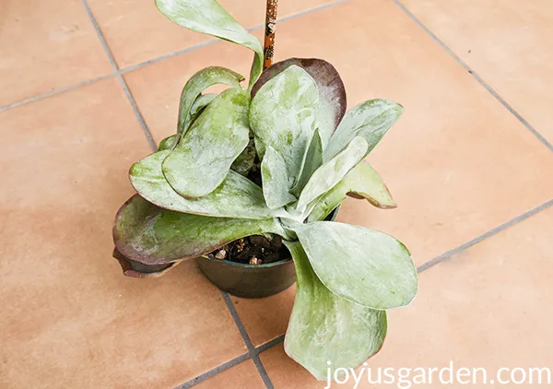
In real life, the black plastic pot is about 150 millimetres long.
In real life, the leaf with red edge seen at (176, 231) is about 158 millimetres long.
